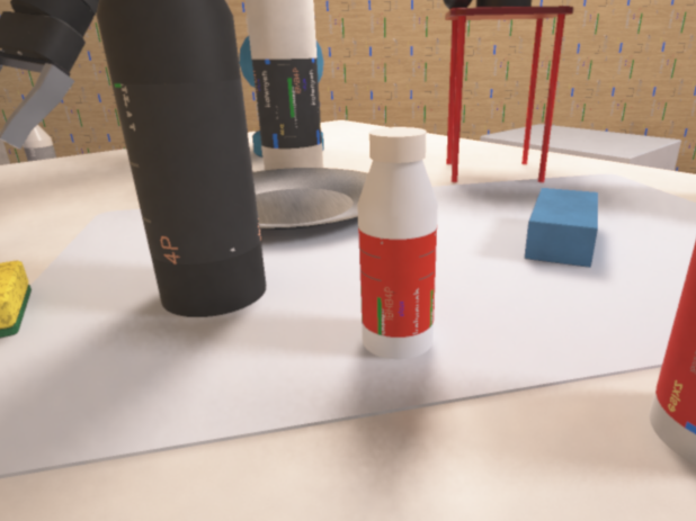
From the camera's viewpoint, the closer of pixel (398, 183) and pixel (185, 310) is pixel (398, 183).
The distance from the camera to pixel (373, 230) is 26.1 centimetres.
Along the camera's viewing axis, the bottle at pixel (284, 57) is 64.9 centimetres out.
